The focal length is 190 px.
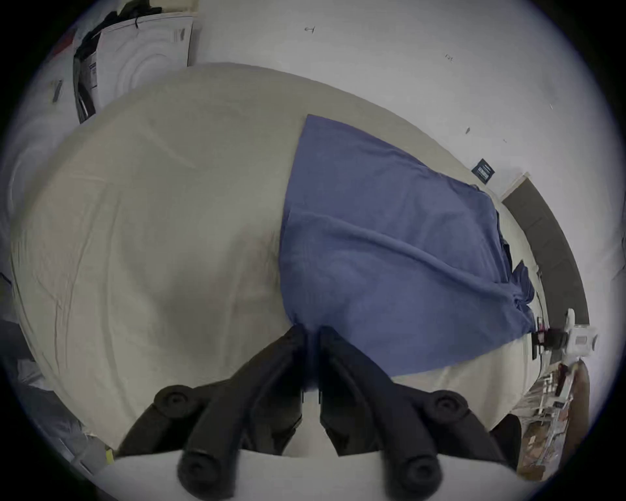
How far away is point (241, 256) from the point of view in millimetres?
135

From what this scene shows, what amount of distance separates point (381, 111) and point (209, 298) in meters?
0.876

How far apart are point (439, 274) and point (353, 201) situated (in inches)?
5.42

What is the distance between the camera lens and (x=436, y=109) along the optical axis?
62.7 centimetres

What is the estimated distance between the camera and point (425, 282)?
18.1cm

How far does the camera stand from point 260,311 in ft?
0.399

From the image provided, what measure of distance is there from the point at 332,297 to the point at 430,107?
1.091m

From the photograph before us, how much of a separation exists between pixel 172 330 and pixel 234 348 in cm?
4.5

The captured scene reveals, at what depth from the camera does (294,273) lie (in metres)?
0.141

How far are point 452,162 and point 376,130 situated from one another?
0.494 metres

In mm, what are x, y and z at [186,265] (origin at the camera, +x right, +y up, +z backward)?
(-95, -11, -117)

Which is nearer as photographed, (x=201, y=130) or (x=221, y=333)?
(x=221, y=333)

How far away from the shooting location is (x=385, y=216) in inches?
8.08

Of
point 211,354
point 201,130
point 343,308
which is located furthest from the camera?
point 201,130

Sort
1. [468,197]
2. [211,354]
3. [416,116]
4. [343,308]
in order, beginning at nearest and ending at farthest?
1. [211,354]
2. [343,308]
3. [468,197]
4. [416,116]

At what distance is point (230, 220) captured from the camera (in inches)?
5.72

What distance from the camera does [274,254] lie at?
0.144 m

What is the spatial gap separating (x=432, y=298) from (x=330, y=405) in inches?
6.47

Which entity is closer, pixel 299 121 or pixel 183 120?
pixel 183 120

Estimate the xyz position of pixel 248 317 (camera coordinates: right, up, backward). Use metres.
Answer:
(-0.045, -0.045, -0.117)

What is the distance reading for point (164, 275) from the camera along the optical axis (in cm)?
10.8

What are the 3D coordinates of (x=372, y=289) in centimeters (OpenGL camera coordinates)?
(5.2, -3.4, -15.6)

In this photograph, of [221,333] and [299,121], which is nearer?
[221,333]
